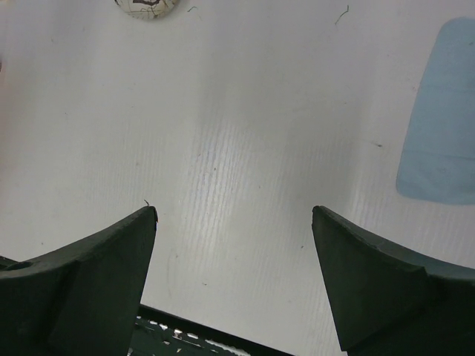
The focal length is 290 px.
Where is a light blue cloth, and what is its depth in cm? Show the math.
Location: (438, 159)
Edges: (435, 44), (435, 201)
Apparent size = 201 - 44 = 157 px
Real size ≈ 12.2 cm
Distance = focal length · real size / apparent size = 290 · 12.2 / 157 = 22.5 cm
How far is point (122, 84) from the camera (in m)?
0.296
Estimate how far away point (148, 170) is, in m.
0.296
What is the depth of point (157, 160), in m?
0.293
